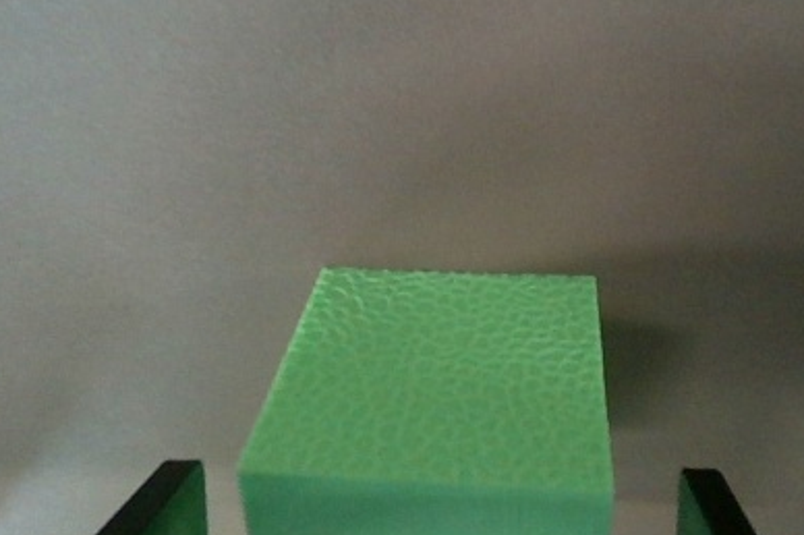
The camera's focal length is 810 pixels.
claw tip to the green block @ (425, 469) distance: 42 mm.
